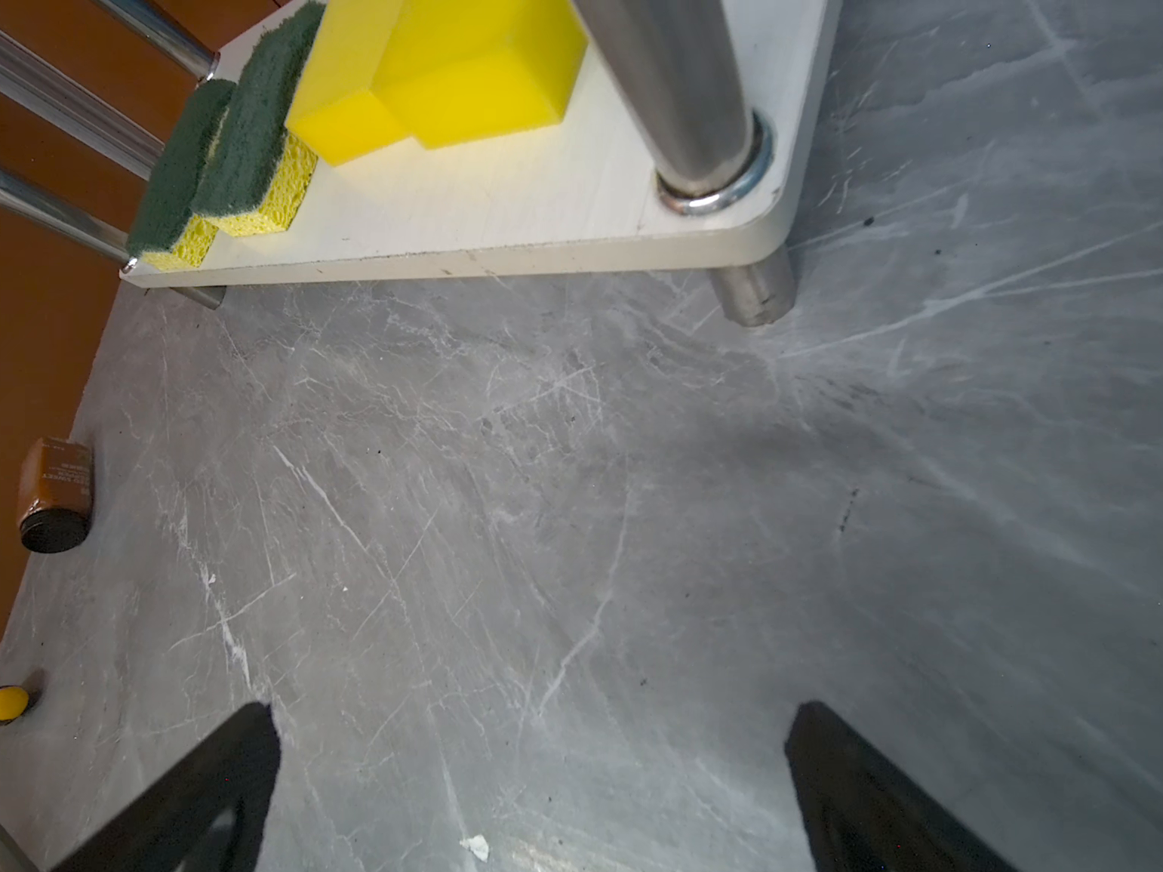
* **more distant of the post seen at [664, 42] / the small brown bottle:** the small brown bottle
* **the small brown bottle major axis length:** 10.5 cm
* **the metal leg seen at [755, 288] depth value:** 16.3 cm
